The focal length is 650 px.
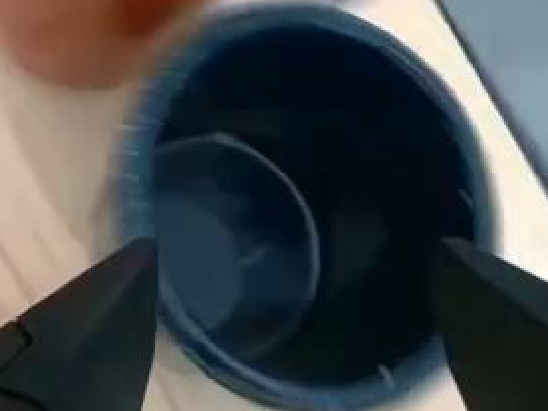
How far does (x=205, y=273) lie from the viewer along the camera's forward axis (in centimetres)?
23.8

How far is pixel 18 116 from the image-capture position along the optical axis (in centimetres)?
36.6

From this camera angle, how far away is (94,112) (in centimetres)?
25.0

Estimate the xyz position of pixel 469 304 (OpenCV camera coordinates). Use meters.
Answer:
(0.027, 0.014, 0.094)

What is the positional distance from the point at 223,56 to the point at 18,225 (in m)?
0.225

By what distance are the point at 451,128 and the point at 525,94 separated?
5.181 feet

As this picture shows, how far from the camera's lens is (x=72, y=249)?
366 millimetres

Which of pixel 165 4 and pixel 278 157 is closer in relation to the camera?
pixel 165 4

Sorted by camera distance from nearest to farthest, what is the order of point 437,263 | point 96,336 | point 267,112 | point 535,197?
point 96,336
point 437,263
point 267,112
point 535,197

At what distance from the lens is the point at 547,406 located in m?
0.077

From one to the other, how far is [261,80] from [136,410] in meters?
0.134

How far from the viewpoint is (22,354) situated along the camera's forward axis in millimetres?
69

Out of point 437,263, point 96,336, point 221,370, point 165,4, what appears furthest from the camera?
point 165,4

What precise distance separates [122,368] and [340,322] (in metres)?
0.146

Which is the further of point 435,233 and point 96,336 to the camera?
point 435,233

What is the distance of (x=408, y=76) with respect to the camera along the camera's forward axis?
185 millimetres

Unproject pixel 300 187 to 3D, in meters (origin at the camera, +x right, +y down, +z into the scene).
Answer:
(0.010, -0.007, 0.253)

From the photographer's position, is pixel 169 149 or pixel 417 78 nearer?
pixel 417 78

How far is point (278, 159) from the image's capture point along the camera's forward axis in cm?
24.9

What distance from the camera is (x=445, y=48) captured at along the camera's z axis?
0.997ft

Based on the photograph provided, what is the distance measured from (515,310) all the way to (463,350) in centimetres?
1.8

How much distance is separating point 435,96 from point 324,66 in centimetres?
3.5

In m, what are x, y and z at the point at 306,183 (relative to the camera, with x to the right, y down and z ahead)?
(0.012, -0.009, 0.249)
